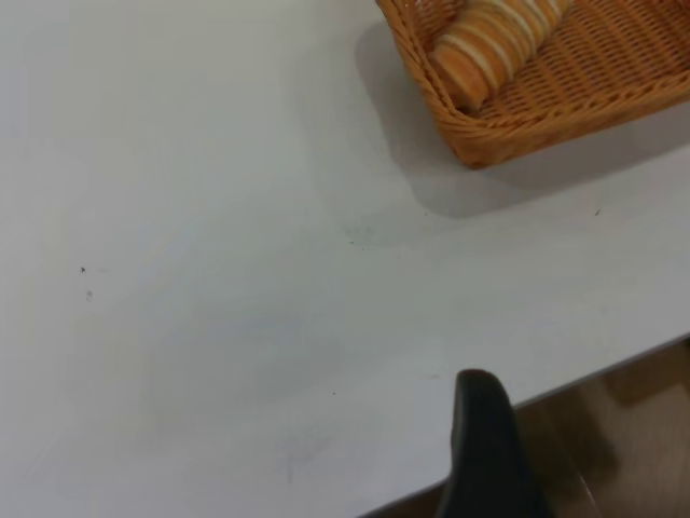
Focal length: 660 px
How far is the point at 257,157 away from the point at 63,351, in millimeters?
As the crow flies, the point at 257,157 to the point at 63,351 is 185 mm.

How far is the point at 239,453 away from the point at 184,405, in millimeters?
As the crow flies, the point at 239,453 to the point at 184,405 is 45 mm.

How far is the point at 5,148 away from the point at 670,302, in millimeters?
As the crow flies, the point at 5,148 to the point at 670,302 is 473 mm.

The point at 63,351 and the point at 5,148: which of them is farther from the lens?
Comparing the point at 5,148 and the point at 63,351, the more distant object is the point at 5,148.

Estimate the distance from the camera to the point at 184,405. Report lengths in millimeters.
The z-distance from the camera to the point at 184,405 is 391 mm.

